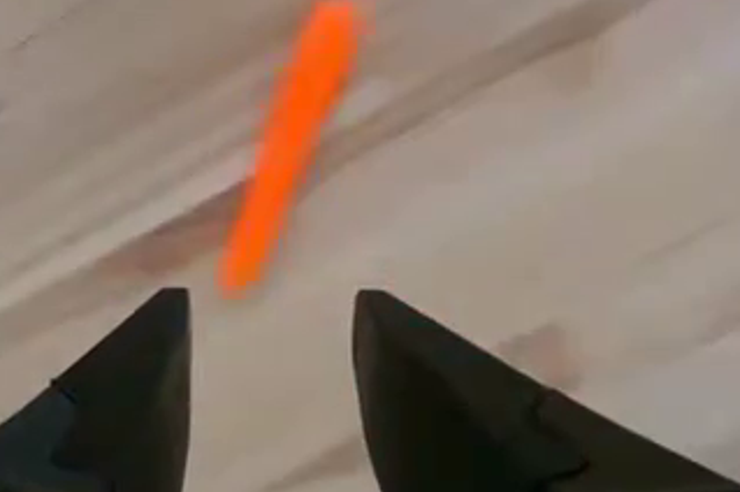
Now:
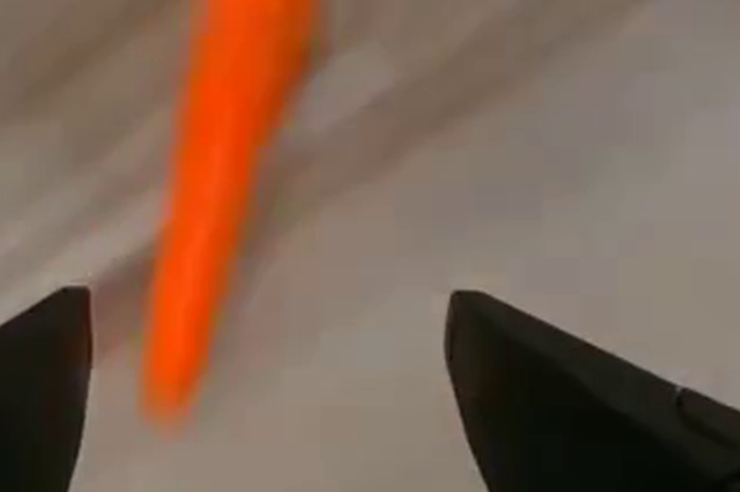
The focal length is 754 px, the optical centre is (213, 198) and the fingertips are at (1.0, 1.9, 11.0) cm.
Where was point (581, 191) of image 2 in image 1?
[478, 178]
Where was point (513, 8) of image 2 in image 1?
[453, 66]
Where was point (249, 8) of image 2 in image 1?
[321, 53]
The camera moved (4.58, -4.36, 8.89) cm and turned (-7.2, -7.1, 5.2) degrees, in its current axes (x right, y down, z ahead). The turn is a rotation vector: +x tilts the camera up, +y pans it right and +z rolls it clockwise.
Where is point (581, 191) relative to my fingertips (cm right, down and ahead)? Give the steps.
In image 1: (478, 178)
Lens distortion: small
With the camera's turn undone = (478, 178) rotated by (7.2, 7.1, -5.2) degrees = (585, 48)
Disparity in y = 48 - 191 = -143 px
Pixels from centre = 48 - 198 = -150 px
Depth = (focal length · move down - pixels from centre · move ahead) / disparity = (754 · (-4.36) - (-150) · 8.89) / (-143) = (-3287.44 - (-1333.5)) / (-143) = -1953.94 / (-143) = 13.7 cm
Right of the camera = (x - centre x) · depth / focal length = (581 - 213) · 13.7 / 754 = 6.7 cm
Down from the camera = (y - centre y) · depth / focal length = (191 - 198) · 13.7 / 754 = -0.1 cm
From the fingertips = (right, down, depth) - fingertips = (6.7, -0.1, 13.7) - (1.0, 1.9, 11.0) = (5.7, -2.0, 2.7) cm
Between the fingers? no
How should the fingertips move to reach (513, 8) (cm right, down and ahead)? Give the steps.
In image 1: (453, 66)
Lens distortion: small
With the camera's turn undone = (453, 66) rotated by (7.2, 7.1, -5.2) degrees = (552, -71)
Disparity in y = -71 - 8 = -79 px
Pixels from centre = -71 - 198 = -269 px
Depth = (focal length · move down - pixels from centre · move ahead) / disparity = (754 · (-4.36) - (-269) · 8.89) / (-79) = (-3287.44 - (-2391.41)) / (-79) = -896.03 / (-79) = 11.3 cm
Right of the camera = (x - centre x) · depth / focal length = (513 - 213) · 11.3 / 754 = 4.5 cm
Down from the camera = (y - centre y) · depth / focal length = (8 - 198) · 11.3 / 754 = -2.8 cm
From the fingertips = (right, down, depth) - fingertips = (4.5, -2.8, 11.3) - (1.0, 1.9, 11.0) = (3.5, -4.7, 0.3) cm
Between the fingers? no
